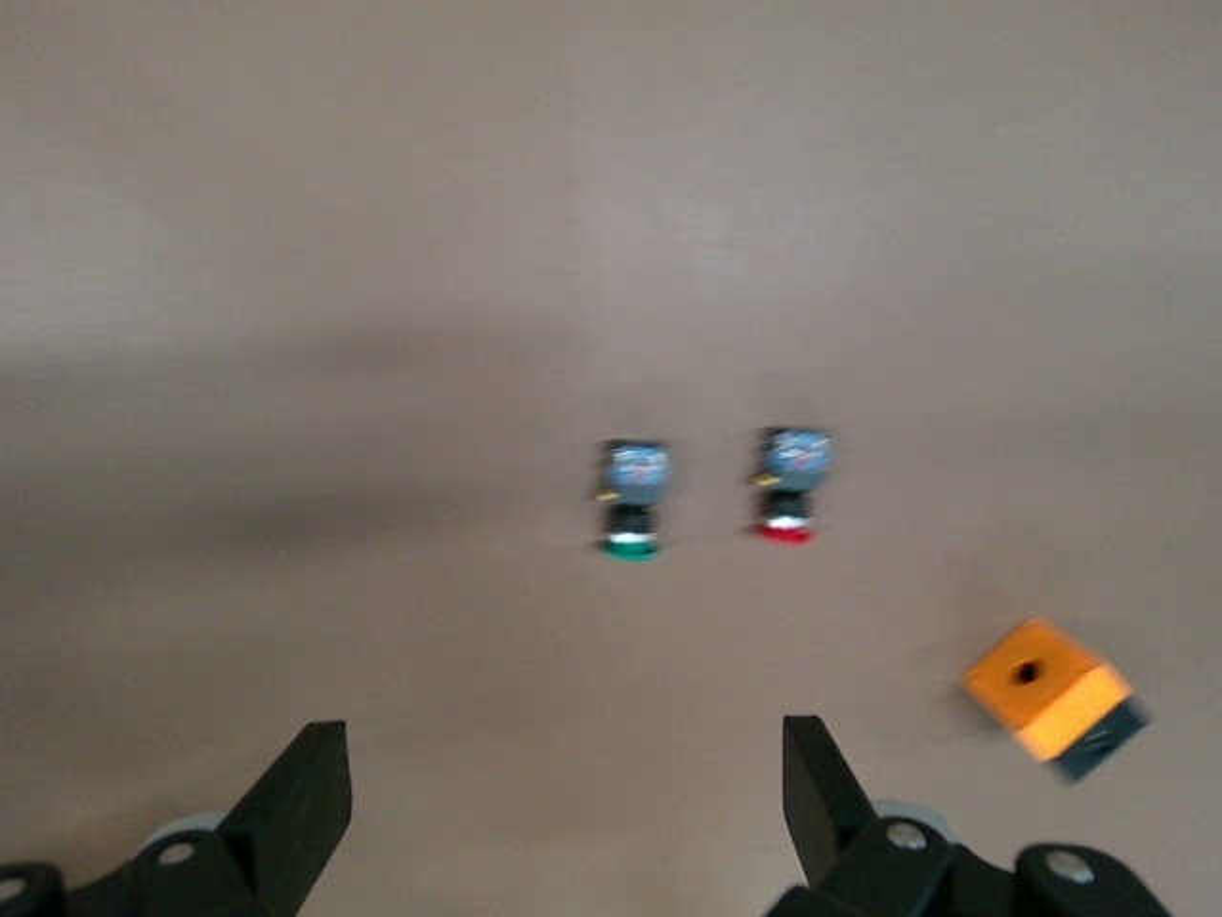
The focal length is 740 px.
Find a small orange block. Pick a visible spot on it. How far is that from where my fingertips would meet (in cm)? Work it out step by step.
Where the fingertips would meet: pixel (566, 730), depth ~ 16.4 cm
Small orange block: pixel (1058, 696), depth ~ 50.2 cm
Ahead = object depth - fingertip depth = 50.2 - 16.4 = 33.8 cm
Right of the fingertips ~ 31.4 cm
Down from the fingertips ~ 10.1 cm
Total distance = sqrt(ahead**2 + right**2 + down**2) = sqrt(33.8**2 + 31.4**2 + 10.1**2) = 47.2 cm
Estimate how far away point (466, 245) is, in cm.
46.7
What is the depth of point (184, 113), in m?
0.434
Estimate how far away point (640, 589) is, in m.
0.534
